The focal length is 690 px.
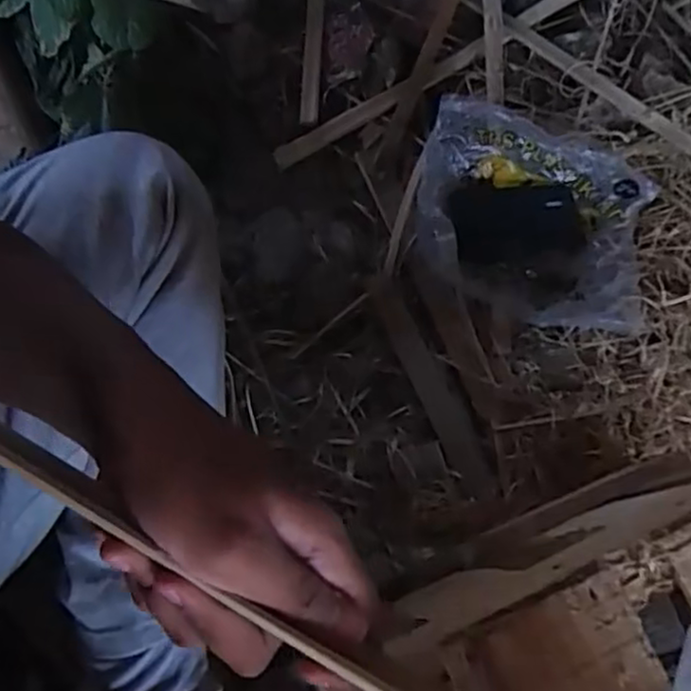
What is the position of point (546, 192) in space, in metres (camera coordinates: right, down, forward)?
(0.238, -0.183, 0.831)

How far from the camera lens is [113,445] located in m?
0.29

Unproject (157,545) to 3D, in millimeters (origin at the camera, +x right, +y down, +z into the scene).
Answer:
(-70, 73, 260)

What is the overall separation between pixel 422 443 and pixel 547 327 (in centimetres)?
19.5

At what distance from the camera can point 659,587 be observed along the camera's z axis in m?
0.35

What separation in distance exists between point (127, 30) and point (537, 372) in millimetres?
533

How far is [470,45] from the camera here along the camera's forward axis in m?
0.89

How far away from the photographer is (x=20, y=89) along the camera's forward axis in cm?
68.4

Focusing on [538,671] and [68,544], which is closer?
[538,671]

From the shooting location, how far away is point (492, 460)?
73.0cm

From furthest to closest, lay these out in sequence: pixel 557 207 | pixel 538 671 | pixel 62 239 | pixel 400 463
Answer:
pixel 557 207 → pixel 400 463 → pixel 62 239 → pixel 538 671

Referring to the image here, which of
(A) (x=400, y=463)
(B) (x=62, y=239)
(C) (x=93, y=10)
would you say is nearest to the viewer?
(B) (x=62, y=239)

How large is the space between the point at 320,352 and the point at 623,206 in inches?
15.75

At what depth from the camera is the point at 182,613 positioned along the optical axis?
0.27 metres

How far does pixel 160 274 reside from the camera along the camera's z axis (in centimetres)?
50.7

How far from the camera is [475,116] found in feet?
2.62

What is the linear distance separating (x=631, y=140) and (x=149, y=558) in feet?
2.67

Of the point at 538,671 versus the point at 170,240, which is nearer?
the point at 538,671

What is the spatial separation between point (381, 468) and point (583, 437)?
21.4 cm

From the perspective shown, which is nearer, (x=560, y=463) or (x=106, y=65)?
(x=106, y=65)

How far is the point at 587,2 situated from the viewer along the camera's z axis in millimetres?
925

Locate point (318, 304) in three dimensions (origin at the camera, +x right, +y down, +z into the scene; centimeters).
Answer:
(-3.1, -4.6, 76.8)

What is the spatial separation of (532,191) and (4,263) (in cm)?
62.6
